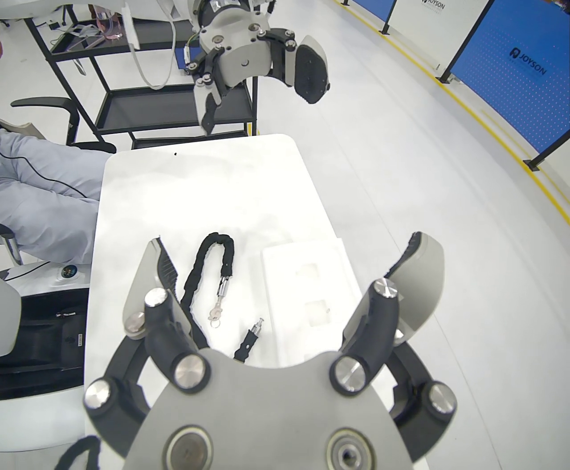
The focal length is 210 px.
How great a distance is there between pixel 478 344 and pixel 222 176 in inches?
60.09

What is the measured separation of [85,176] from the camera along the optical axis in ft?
2.183

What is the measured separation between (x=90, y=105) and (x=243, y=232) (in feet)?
7.005

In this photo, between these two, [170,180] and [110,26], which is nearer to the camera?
[170,180]

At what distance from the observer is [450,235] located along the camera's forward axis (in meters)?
1.370

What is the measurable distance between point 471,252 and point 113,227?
1.884 meters

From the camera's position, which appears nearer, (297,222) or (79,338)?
(297,222)

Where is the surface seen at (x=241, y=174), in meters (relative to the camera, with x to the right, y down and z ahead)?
(-0.112, -0.156, 0.648)

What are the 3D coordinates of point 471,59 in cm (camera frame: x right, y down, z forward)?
(210.8, -179.8, 205.2)

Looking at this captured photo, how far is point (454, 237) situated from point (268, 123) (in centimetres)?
159.8

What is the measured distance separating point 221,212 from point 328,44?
3142 mm

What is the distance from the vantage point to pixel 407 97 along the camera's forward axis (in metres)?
2.169

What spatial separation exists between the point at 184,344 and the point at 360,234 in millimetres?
1346

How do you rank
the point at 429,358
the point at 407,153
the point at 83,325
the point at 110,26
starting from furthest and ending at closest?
the point at 407,153 > the point at 429,358 > the point at 110,26 > the point at 83,325

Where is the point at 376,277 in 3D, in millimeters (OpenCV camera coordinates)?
(551, 291, 1178)

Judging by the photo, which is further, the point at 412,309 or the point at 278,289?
the point at 278,289

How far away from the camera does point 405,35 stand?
101.46 inches

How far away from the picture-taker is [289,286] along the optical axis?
1.546 ft

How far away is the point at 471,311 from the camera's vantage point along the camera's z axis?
1.128m

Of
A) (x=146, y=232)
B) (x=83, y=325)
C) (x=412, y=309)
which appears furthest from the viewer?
(x=83, y=325)

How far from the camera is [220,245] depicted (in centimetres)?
53.8

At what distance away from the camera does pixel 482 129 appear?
6.763 feet

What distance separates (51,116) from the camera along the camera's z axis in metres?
1.543
